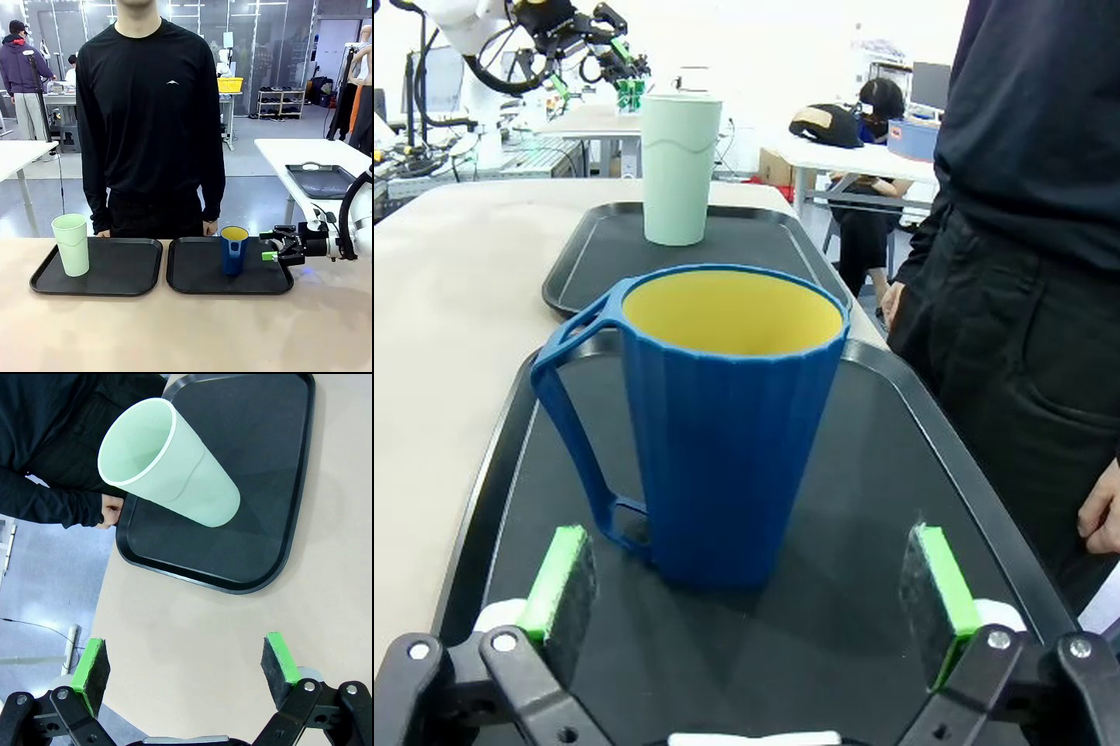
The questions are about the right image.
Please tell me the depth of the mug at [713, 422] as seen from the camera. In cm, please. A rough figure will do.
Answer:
17 cm
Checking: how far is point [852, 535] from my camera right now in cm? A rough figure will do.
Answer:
26 cm
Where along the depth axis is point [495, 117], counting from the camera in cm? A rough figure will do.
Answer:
155 cm
